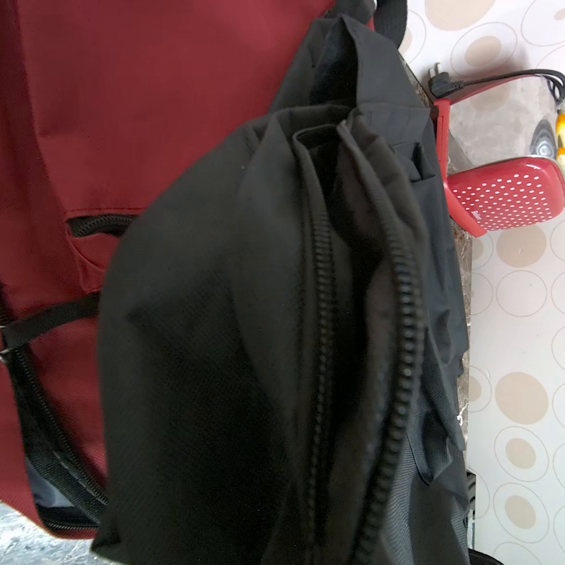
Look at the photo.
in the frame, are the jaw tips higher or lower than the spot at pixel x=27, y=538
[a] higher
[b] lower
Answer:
a
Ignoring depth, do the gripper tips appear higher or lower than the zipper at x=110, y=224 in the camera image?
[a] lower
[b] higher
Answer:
a
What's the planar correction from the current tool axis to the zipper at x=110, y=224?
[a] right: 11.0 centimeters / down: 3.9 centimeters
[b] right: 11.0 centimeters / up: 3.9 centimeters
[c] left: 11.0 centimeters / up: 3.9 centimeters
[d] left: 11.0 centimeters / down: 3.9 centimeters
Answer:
c
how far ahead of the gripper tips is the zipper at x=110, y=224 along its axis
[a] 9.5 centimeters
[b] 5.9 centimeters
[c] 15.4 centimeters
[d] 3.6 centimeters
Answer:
a
